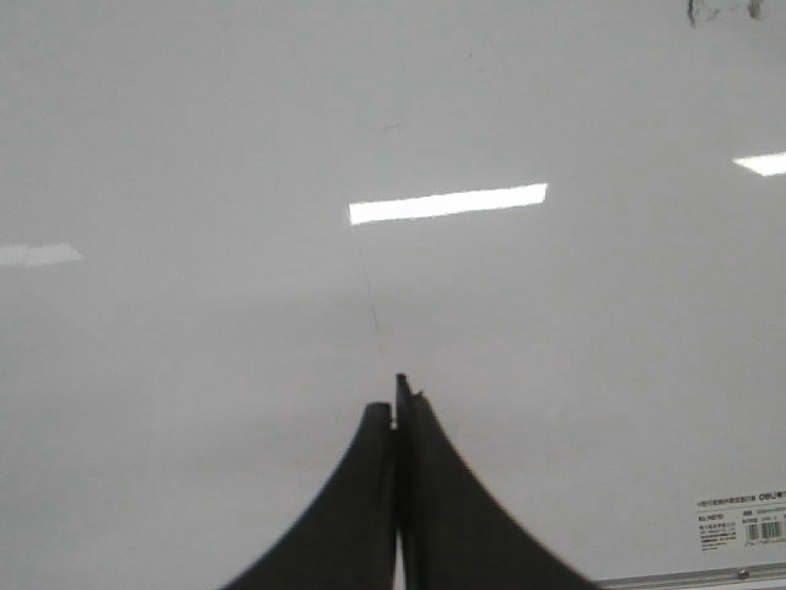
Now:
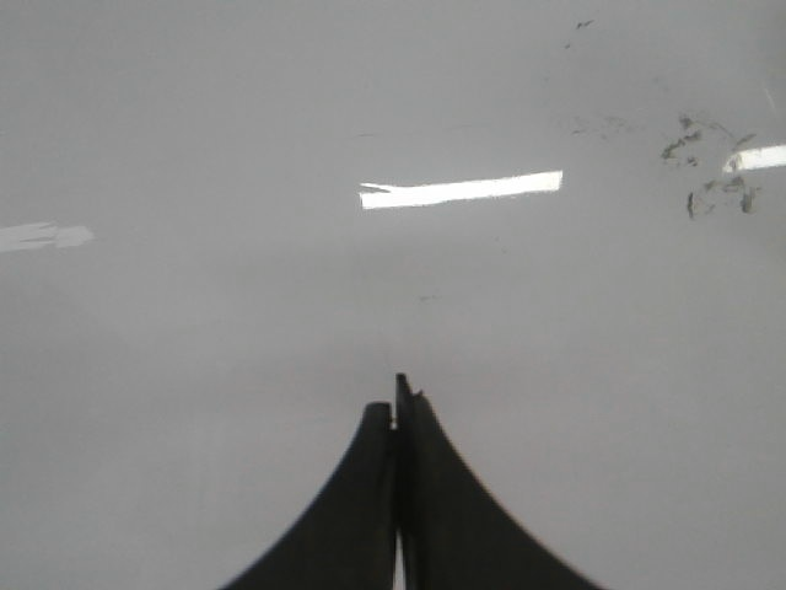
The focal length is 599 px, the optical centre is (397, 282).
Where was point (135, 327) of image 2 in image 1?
[52, 164]
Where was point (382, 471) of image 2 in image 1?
on the gripper
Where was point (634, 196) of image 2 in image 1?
[625, 0]
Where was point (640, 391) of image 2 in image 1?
[635, 227]
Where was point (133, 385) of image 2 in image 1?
[49, 233]
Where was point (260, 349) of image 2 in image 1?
[196, 187]
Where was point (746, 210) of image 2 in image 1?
[752, 16]
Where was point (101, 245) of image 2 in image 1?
[15, 68]
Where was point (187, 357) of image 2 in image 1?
[111, 197]
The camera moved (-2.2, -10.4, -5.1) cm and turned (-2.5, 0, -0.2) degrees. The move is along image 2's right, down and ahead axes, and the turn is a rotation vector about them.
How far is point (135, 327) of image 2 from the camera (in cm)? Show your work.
In image 1: (52, 164)
Lens distortion: small
Corrected for the turn = (52, 164) rotated by (2.5, 0, 0.2) degrees = (49, 135)
Parallax in y = 135 - 327 = -192 px
Pixels from centre = 135 - 282 = -147 px
Depth = (focal length × move down - pixels from centre × move ahead) / parallax = (599 × (-10.4) - (-147) × (-5.1)) / (-192) = (-6229.6 - 749.7) / (-192) = -6979.3 / (-192) = 36.4 cm
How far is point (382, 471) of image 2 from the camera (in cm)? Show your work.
In image 1: it moves with the camera, so can't triangulate
Depth ≈ 8.7 cm
